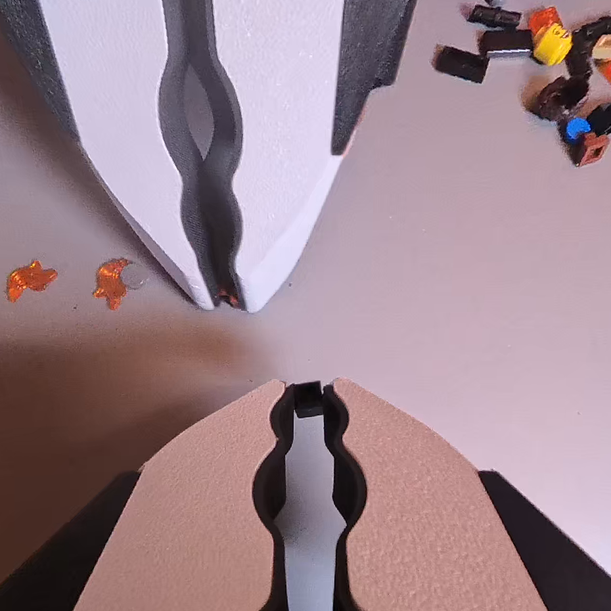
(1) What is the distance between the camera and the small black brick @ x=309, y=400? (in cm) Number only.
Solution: 14.3
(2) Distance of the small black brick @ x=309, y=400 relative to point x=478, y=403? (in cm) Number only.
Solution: 5.9
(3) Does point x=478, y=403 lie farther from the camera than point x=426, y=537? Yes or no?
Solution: Yes
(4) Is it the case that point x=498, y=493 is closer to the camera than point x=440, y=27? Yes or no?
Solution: Yes
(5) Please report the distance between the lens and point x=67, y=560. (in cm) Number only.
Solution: 7.1
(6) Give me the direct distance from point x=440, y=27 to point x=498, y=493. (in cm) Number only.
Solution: 17.3
